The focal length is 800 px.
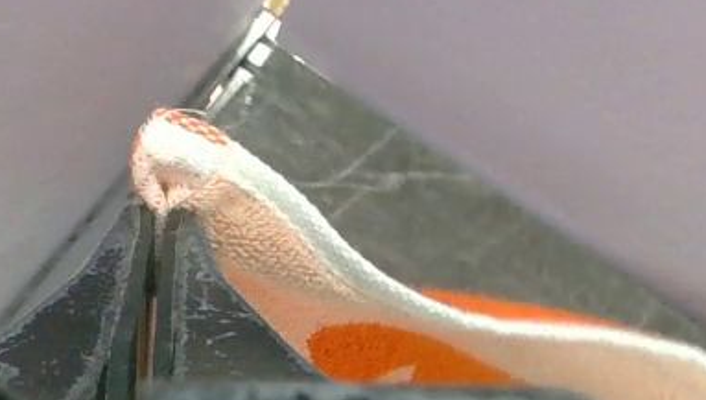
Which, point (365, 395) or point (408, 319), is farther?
point (408, 319)

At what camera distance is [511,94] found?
567mm

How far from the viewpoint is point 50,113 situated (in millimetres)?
315

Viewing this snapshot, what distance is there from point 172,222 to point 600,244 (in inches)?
21.88

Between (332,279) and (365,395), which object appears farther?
(332,279)

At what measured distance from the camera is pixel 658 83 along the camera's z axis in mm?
502

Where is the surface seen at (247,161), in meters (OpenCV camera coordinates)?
(-0.021, -0.008, 0.156)

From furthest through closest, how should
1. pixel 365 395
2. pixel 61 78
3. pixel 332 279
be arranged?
pixel 61 78 > pixel 332 279 > pixel 365 395

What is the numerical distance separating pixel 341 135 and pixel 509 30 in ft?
0.518

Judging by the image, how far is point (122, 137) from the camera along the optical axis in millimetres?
455

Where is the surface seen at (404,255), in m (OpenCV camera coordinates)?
(0.034, 0.039, 0.600)

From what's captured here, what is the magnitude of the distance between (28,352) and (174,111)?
0.476 meters

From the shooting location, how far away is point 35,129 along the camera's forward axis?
1.025ft

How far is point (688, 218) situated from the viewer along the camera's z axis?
1.896 feet

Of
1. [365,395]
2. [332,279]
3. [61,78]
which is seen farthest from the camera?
[61,78]

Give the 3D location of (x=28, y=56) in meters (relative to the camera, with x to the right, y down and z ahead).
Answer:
(-0.112, -0.050, 0.259)

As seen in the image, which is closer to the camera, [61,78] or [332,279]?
[332,279]

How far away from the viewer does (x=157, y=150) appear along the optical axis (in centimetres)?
14.9

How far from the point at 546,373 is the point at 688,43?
0.342m

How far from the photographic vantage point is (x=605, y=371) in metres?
0.183

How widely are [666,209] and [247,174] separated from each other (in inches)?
19.04

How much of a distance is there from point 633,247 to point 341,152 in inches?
8.64

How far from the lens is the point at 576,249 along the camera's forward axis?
64.5cm
